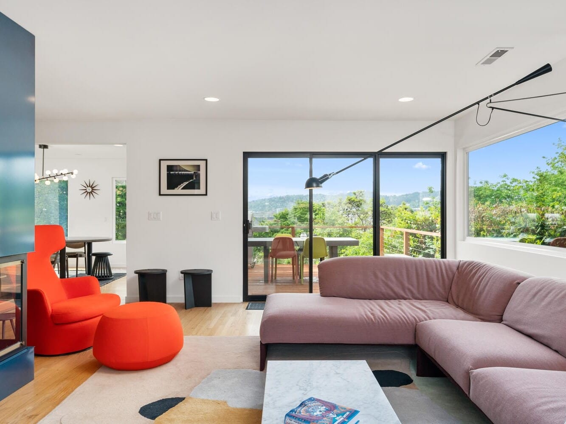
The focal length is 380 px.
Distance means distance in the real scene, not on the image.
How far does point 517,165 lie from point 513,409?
2939 millimetres

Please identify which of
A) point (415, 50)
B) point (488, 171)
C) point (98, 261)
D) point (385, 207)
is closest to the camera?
point (415, 50)

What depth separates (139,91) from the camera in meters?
3.81

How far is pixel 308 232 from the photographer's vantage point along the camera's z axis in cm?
518

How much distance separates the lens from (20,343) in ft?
8.55

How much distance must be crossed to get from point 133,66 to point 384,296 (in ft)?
9.65

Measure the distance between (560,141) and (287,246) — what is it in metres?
3.21

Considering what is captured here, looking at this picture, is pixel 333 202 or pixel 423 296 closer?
pixel 423 296

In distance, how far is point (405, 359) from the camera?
9.87ft

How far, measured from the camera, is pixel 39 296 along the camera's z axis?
3031 mm

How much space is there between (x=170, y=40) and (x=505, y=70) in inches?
109

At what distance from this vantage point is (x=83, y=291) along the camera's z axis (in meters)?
3.61

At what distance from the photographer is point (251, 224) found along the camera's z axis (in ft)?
16.8

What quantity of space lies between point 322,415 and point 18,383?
2.18 m

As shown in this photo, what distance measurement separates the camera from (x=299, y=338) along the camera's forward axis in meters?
2.76

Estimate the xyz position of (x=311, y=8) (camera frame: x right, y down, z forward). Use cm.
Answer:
(17, -123, 227)

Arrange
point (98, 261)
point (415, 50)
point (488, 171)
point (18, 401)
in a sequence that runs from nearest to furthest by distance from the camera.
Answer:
point (18, 401), point (415, 50), point (488, 171), point (98, 261)

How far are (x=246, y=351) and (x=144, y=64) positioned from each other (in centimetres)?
256

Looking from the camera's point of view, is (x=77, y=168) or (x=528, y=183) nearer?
(x=528, y=183)

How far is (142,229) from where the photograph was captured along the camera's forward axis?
5004 millimetres

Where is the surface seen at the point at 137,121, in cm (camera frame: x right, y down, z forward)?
(-193, -120, 502)

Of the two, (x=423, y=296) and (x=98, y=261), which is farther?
(x=98, y=261)

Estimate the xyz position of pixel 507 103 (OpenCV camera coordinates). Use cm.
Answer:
(227, -110, 380)
